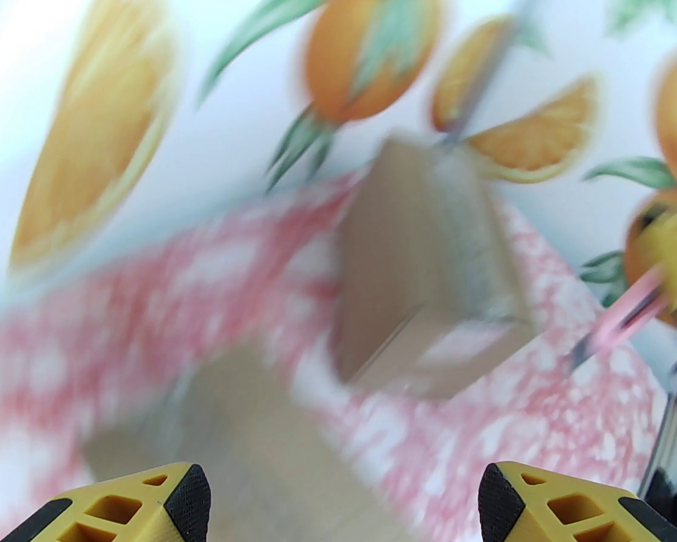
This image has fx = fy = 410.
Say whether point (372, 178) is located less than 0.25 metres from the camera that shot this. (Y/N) N.
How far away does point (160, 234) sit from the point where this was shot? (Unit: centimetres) 46.8 centimetres.
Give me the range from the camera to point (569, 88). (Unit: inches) 22.8 inches.
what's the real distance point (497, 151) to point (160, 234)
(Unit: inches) 25.3 inches.
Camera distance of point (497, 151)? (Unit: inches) 29.7 inches.
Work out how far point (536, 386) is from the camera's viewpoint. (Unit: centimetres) 48.5 centimetres.
